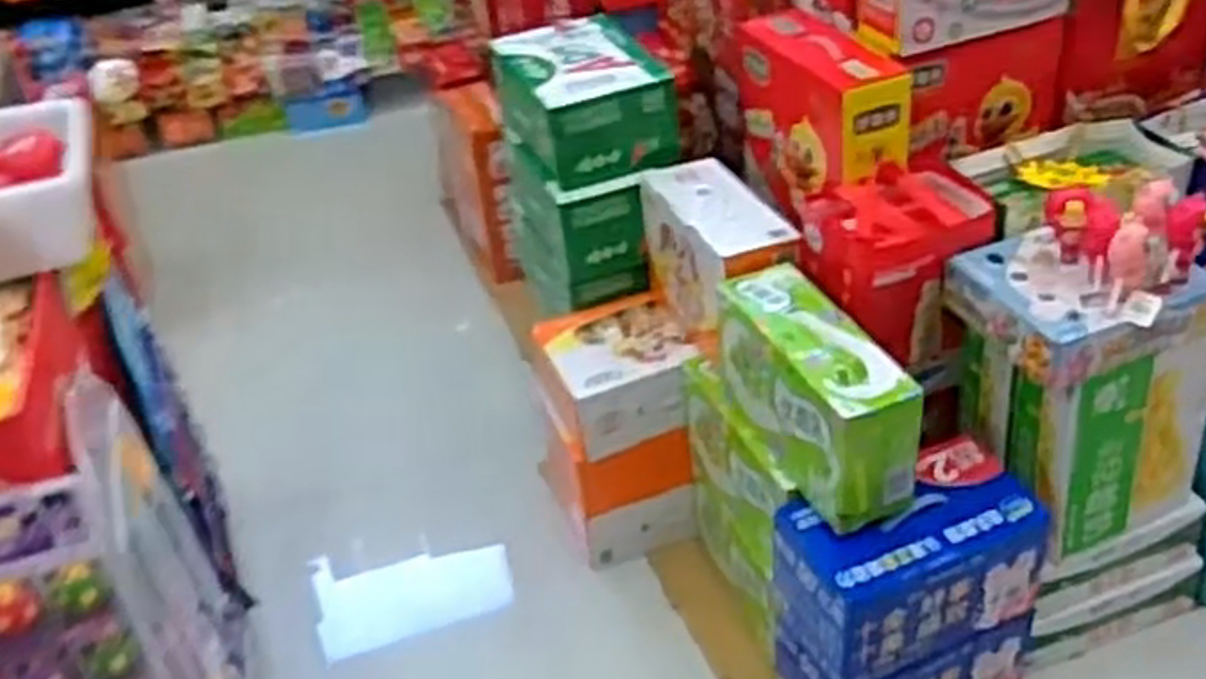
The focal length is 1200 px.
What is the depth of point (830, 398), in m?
1.560
